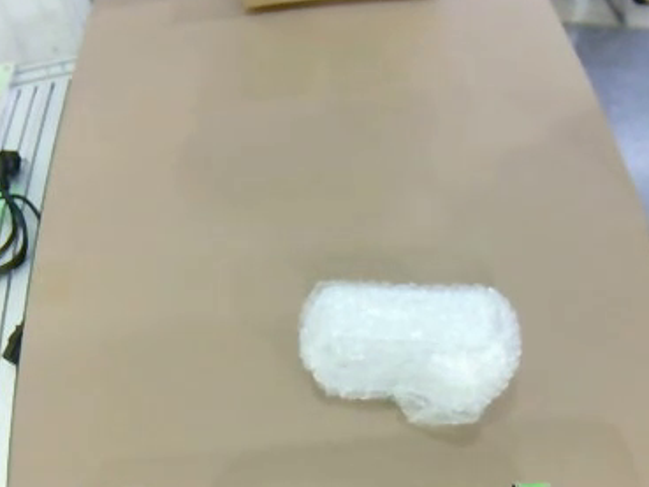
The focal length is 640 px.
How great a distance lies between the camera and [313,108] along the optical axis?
0.667m

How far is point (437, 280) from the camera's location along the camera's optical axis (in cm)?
54.8

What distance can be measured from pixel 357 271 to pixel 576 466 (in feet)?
0.808

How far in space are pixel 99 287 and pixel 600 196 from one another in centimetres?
48.5

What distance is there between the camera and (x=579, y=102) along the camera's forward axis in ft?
2.162

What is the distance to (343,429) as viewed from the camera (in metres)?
0.481

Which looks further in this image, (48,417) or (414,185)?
(414,185)

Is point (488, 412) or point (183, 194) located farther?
point (183, 194)

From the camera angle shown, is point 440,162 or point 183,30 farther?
point 183,30

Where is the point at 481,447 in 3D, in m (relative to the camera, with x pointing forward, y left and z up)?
(0.466, -0.121, -0.155)

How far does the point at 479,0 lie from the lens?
29.99 inches

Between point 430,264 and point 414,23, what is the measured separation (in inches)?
13.23

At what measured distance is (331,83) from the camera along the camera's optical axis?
686 millimetres

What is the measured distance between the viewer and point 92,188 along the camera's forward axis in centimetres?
62.8

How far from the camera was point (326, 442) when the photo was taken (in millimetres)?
476

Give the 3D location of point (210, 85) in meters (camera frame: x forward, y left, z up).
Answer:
(0.696, 0.126, 0.178)

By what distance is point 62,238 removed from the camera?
59.7cm

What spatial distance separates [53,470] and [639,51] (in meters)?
2.234

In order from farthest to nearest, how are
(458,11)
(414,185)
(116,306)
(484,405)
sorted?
(458,11) > (414,185) > (116,306) > (484,405)

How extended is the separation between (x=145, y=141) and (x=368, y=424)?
37.8 cm

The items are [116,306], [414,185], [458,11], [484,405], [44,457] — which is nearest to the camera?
[484,405]

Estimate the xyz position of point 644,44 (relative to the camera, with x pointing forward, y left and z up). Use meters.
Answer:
(2.053, -1.143, 0.748)

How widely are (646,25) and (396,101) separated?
1961 millimetres
